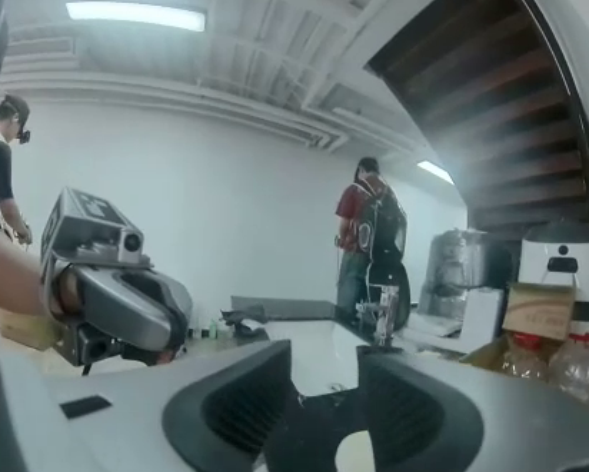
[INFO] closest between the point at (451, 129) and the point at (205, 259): The point at (451, 129)
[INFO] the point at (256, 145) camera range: 8.5 feet
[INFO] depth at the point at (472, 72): 3.4 feet
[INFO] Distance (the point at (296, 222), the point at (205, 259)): 3.8 feet
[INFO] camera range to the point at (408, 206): 10.9 feet
